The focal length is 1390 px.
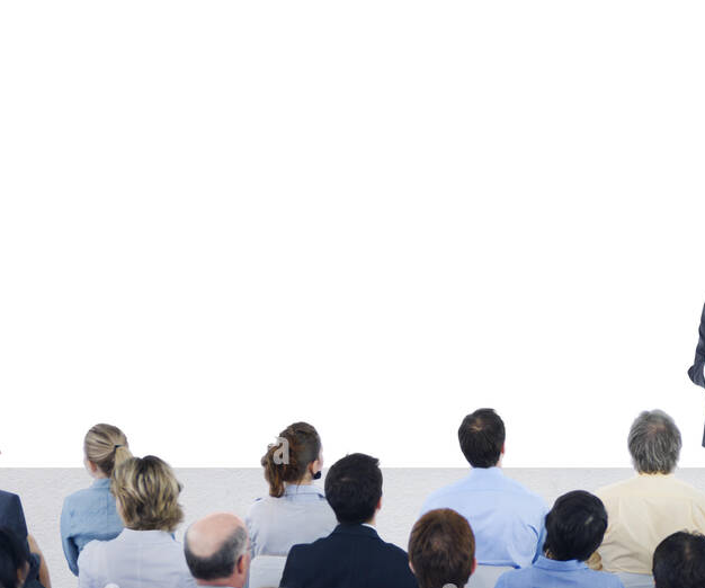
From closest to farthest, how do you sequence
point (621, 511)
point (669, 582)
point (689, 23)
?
1. point (669, 582)
2. point (621, 511)
3. point (689, 23)

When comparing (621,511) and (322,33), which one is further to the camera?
(322,33)

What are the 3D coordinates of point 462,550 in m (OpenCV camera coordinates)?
(0.26, 0.60, 3.25)

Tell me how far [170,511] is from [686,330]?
3.26 metres

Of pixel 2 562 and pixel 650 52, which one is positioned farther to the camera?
pixel 650 52

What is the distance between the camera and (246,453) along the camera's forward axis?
6501mm

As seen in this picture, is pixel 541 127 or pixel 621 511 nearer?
pixel 621 511

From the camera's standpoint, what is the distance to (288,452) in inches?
172

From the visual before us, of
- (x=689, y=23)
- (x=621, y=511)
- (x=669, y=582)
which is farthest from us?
(x=689, y=23)

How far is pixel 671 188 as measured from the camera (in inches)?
251

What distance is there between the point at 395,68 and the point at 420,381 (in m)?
1.46

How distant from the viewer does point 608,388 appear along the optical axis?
6.41m

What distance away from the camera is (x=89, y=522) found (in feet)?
14.5

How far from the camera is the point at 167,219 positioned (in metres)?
6.54

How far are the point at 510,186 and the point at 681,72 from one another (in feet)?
3.09

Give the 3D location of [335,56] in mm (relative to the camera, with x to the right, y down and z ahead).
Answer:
(-77, -1092, 6498)

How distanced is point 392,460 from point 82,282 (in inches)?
65.2

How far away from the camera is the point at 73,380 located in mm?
6570

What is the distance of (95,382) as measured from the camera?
6562mm

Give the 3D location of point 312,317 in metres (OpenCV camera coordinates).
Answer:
(-0.18, 0.11, 6.51)

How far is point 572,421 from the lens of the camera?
6.42m

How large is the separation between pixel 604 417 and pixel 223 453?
1779 millimetres

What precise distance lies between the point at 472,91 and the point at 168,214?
1519mm
